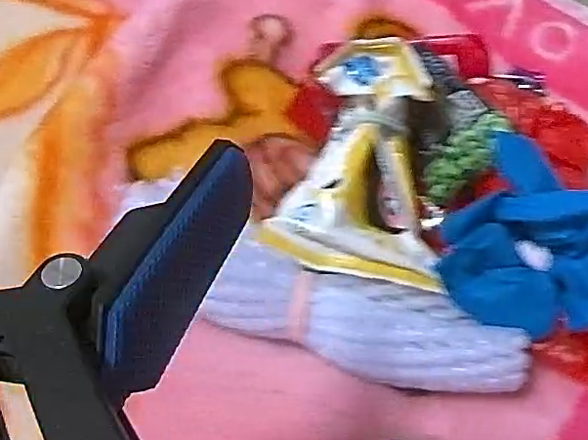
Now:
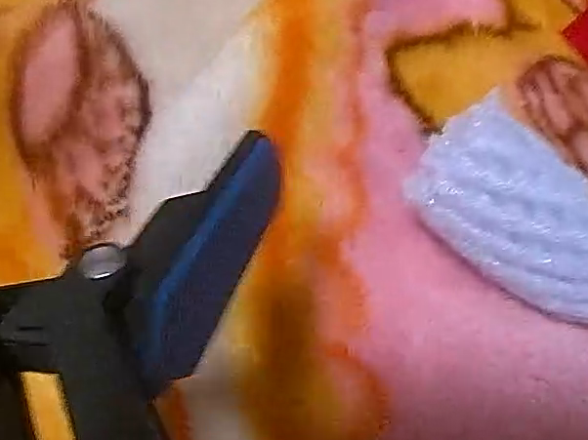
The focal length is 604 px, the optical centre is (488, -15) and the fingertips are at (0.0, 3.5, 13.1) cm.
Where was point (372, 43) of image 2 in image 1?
[113, 146]
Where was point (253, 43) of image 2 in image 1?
[26, 160]
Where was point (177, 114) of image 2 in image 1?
out of view
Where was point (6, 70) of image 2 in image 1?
out of view
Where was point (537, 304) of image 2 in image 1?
[224, 324]
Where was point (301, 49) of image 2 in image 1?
[54, 159]
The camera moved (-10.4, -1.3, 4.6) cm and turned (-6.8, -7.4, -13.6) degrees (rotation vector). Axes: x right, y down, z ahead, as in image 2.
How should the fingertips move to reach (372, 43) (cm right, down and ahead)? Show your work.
Same point in image 1: (113, 146)
Lens distortion: too large to triangulate
Depth ≈ 19.9 cm
Right of the camera = (x - centre x) · depth / focal length = (372 - 488) · 19.9 / 604 = -3.8 cm
Down from the camera = (y - centre y) · depth / focal length = (43 - (-15)) · 19.9 / 604 = 1.9 cm
Offset = (right, down, depth) - fingertips = (-3.8, 1.9, 19.9) - (0.0, 3.5, 13.1) = (-3.8, -1.6, 6.8) cm
Between the fingers? no
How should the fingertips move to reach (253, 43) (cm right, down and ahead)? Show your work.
Same point in image 1: (26, 160)
Lens distortion: too large to triangulate
Depth ≈ 16.8 cm
Right of the camera ≈ -6.9 cm
Down from the camera ≈ 1.7 cm
Offset = (right, down, depth) - fingertips = (-6.9, 1.7, 16.8) - (0.0, 3.5, 13.1) = (-6.9, -1.8, 3.7) cm
Between the fingers? no
